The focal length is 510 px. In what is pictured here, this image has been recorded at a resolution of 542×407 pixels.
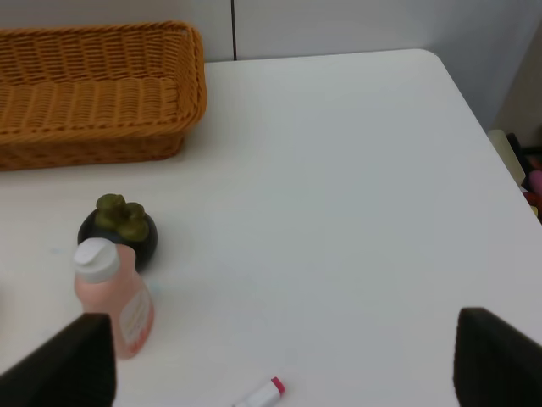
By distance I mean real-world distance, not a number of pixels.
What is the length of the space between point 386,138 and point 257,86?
173 millimetres

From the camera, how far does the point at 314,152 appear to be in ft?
1.782

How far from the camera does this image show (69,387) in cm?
9.3

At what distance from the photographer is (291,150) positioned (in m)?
0.546

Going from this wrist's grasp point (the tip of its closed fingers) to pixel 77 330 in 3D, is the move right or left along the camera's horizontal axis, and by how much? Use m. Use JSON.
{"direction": "left", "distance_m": 0.043}

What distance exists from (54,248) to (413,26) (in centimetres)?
49.2

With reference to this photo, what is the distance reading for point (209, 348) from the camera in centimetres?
39.8

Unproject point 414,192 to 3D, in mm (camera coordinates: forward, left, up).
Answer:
(503, -143, 14)

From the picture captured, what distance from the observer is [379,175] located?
52.0cm

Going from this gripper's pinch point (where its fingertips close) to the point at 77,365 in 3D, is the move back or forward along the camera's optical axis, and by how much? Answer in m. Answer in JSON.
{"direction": "back", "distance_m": 0.023}

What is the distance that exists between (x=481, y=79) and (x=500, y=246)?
0.342 m

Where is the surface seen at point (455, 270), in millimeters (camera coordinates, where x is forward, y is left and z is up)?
(443, -160, -54)

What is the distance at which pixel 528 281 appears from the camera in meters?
0.434

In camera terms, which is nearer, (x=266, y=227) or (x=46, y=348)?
(x=46, y=348)

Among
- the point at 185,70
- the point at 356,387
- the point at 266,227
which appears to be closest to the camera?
the point at 356,387

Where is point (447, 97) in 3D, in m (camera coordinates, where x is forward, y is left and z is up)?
(0.602, -0.208, 0.128)

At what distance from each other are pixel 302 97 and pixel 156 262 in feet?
0.901

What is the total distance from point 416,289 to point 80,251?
26.8cm

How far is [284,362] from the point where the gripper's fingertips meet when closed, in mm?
283

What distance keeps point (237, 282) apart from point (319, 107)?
0.254 m

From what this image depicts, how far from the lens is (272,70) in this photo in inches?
25.28

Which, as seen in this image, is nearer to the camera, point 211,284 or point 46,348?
point 46,348

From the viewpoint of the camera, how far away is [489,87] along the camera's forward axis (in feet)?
2.379

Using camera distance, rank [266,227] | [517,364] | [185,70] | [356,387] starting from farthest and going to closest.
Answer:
[185,70], [266,227], [356,387], [517,364]

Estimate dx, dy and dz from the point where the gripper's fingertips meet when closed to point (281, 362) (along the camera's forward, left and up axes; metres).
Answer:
(0.269, -0.005, -0.087)

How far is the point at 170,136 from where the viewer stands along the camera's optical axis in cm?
48.0
